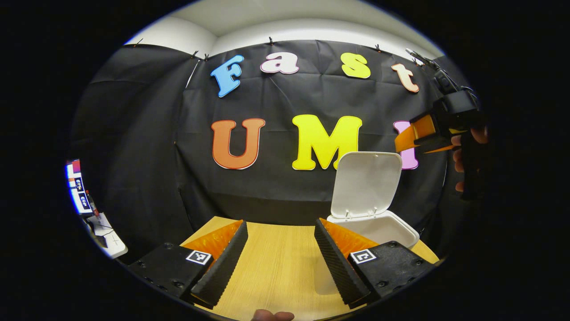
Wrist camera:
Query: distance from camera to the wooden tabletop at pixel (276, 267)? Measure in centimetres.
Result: 37.9 cm
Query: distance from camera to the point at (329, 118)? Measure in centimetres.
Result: 60.3 cm
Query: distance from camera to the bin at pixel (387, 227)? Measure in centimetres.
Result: 28.8 cm
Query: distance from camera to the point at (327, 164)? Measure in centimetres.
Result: 62.8 cm
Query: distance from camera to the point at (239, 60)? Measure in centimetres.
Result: 62.9 cm
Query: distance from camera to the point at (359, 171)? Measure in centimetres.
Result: 28.5 cm
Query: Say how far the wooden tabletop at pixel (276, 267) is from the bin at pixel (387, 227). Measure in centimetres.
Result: 39.9 cm
